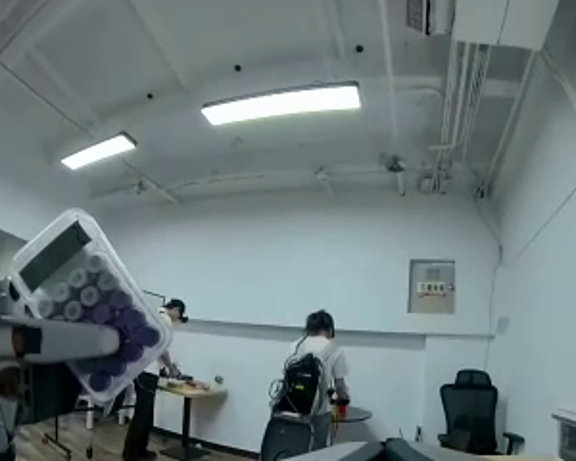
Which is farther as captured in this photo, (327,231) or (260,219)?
(260,219)

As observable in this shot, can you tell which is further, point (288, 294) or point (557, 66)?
point (288, 294)

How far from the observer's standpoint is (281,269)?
10.146ft

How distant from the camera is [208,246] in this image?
361.6cm

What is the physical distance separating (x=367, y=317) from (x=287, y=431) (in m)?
1.39

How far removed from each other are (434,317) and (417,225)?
0.95 meters

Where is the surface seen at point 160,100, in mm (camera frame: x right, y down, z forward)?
(-1304, -1301, 3008)

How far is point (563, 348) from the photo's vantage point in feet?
3.23

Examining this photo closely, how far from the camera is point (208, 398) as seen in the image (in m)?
2.91

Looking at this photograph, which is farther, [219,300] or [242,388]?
[219,300]

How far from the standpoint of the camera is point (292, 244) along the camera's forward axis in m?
3.16

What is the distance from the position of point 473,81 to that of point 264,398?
3275mm

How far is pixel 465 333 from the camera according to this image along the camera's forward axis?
2.10 meters

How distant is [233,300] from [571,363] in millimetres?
3048

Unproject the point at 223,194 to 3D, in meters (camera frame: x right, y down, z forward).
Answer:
(-0.797, -0.444, 3.849)

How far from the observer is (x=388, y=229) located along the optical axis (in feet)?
9.23

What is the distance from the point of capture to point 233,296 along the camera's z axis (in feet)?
10.51
